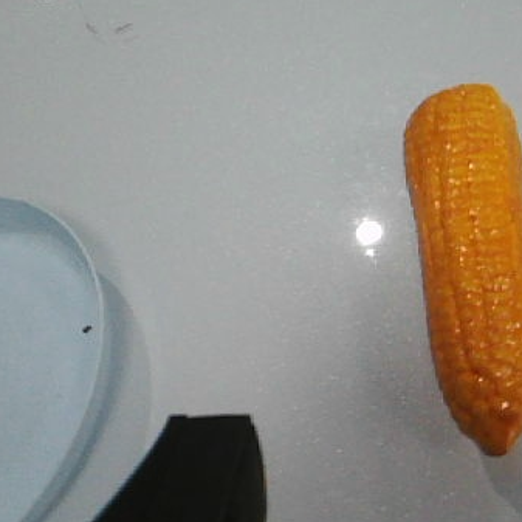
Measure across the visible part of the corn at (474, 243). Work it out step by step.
Real size ≈ 13.3 cm
Edges: (454, 88), (502, 453)
Apparent size = √((502 - 454)² + (453 - 88)²) = 368 px
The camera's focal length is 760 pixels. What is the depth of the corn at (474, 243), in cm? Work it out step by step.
Depth = focal length · real size / apparent size = 760 · 13.3 / 368 = 27.5 cm
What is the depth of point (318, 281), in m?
0.315
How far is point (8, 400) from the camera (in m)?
0.324
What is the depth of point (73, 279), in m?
0.345
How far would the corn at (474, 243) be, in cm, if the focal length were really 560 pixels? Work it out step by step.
Depth = focal length · real size / apparent size = 560 · 13.3 / 368 = 20.2 cm
